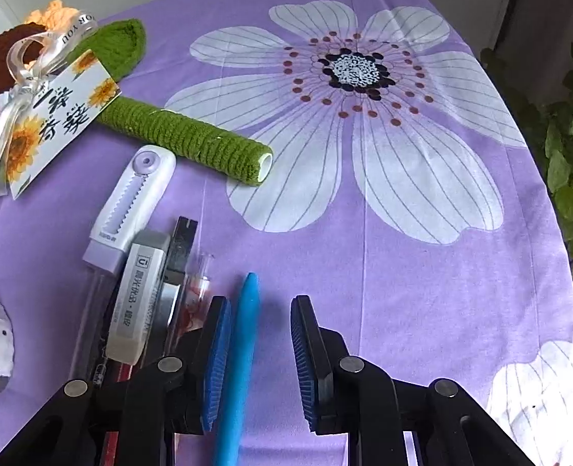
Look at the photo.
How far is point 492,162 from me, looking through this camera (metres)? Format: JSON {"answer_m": 0.154}
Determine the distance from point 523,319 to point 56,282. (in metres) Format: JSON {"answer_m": 0.257}
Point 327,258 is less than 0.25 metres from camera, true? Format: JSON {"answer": true}
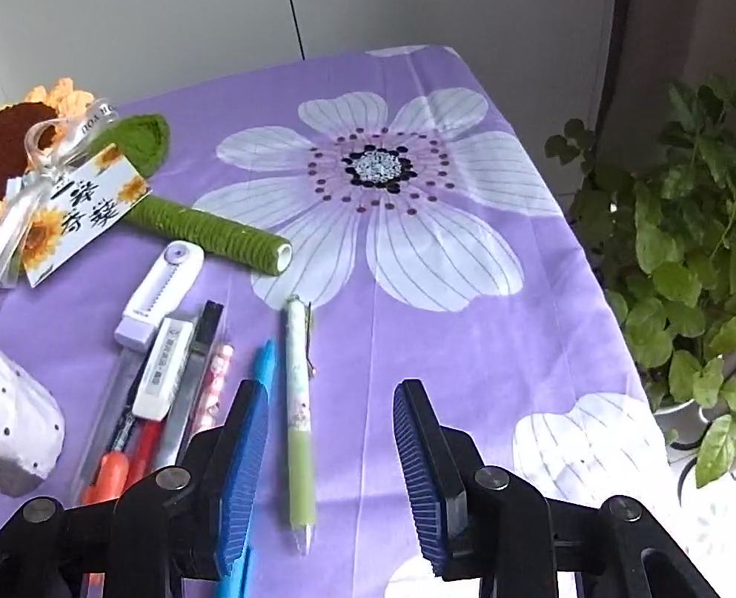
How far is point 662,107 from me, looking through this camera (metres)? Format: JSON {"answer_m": 0.603}
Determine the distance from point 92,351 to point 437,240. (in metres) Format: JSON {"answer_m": 0.214}
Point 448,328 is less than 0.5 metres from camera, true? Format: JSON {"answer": true}
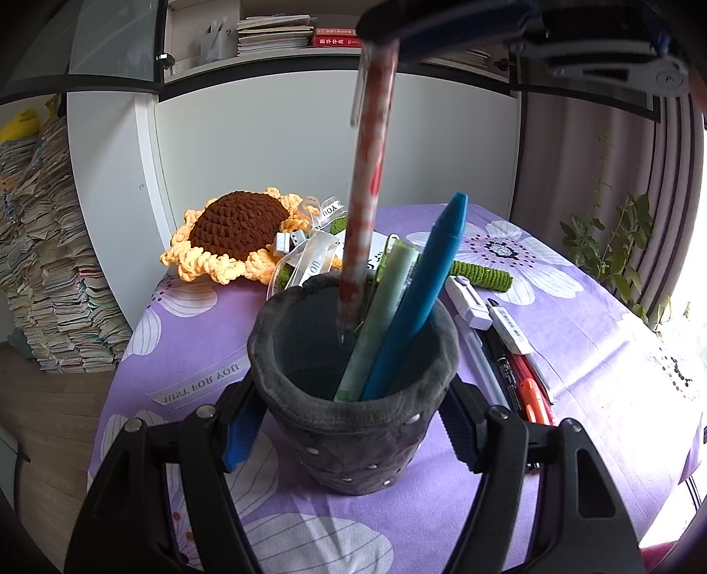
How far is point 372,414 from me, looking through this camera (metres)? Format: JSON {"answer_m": 0.062}
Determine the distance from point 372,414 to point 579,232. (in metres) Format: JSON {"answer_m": 0.632}
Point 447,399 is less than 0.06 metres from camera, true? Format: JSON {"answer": false}
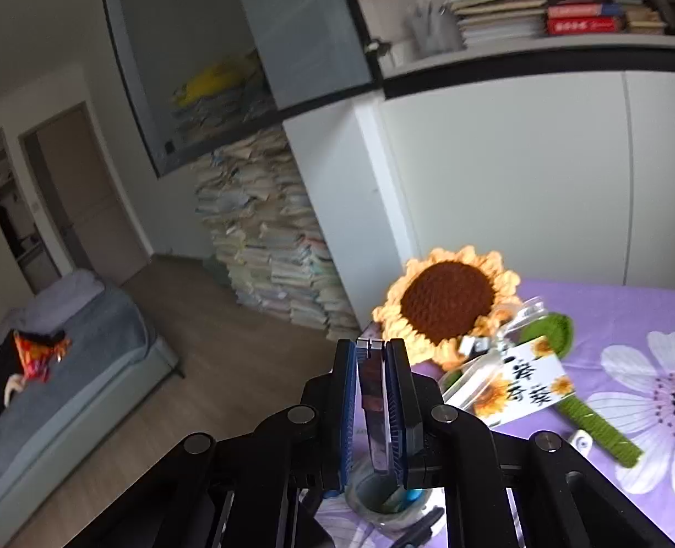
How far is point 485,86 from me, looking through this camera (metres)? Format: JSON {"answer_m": 0.514}
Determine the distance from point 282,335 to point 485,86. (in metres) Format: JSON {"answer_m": 1.269}
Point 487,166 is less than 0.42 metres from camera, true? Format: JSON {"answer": false}
